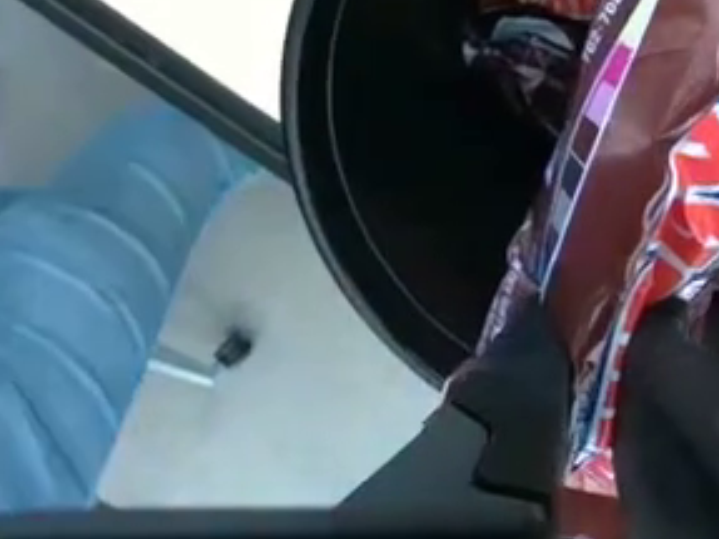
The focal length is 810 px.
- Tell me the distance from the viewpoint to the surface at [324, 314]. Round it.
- About 56 in.
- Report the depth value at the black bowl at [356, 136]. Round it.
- About 7 in.
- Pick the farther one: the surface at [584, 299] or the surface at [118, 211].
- The surface at [118, 211].
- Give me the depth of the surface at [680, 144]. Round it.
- About 3 in.
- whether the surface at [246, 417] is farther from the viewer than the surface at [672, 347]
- Yes.
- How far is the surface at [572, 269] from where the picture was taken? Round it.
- About 4 in.
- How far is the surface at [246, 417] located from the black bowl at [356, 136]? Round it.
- About 58 in.
